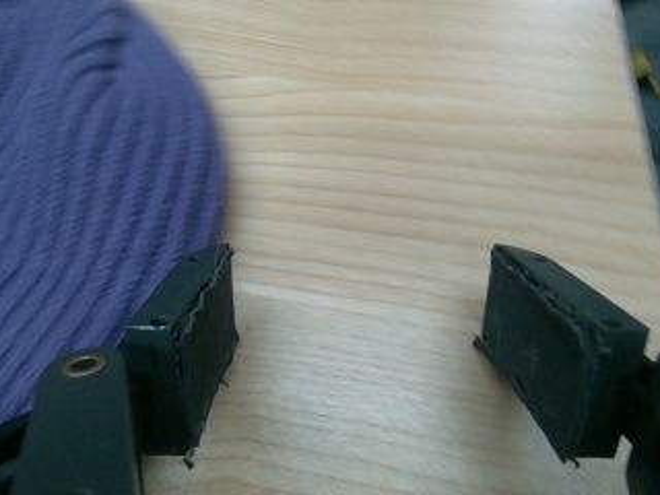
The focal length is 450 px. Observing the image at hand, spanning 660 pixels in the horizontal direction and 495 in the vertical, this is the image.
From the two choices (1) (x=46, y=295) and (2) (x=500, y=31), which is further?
(2) (x=500, y=31)

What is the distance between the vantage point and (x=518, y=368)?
0.080 m

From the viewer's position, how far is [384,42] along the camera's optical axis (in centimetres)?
15.8

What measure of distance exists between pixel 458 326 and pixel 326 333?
0.104 feet

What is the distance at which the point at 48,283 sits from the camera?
10.6 cm

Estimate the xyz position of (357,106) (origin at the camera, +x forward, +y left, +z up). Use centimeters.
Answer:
(14.4, -0.9, 4.5)

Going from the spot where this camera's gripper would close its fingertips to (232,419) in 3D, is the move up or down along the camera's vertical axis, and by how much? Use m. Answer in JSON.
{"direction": "down", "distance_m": 0.032}

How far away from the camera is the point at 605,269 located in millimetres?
114

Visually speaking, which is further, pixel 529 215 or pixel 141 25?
pixel 141 25

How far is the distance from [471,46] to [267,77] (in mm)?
72

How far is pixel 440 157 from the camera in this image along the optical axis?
0.133 metres

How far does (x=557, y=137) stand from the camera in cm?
13.6

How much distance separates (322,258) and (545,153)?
0.242ft

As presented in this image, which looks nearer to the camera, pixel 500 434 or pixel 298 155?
pixel 500 434

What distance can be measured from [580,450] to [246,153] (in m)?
0.110

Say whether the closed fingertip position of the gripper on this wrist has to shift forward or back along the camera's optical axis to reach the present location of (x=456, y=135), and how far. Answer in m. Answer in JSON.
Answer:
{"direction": "forward", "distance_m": 0.024}

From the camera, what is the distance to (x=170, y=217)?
0.402 feet

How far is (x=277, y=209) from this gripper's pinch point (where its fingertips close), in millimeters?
30

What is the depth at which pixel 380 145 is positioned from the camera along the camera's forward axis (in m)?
0.136

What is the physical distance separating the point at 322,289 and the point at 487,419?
1.87 inches

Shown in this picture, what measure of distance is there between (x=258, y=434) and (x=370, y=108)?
0.331 feet

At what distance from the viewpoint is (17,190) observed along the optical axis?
128 millimetres

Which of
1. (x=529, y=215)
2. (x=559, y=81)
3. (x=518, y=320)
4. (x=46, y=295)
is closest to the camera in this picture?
(x=518, y=320)

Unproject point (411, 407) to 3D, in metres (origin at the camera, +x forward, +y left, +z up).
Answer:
(0.100, -0.018, -0.036)

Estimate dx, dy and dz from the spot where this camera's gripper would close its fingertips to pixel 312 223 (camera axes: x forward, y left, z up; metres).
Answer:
(0.010, 0.011, 0.013)

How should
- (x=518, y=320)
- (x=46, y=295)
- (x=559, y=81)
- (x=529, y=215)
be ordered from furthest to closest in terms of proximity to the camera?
(x=559, y=81) → (x=529, y=215) → (x=46, y=295) → (x=518, y=320)

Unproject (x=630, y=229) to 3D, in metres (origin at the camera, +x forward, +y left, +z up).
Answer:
(0.119, -0.079, 0.005)
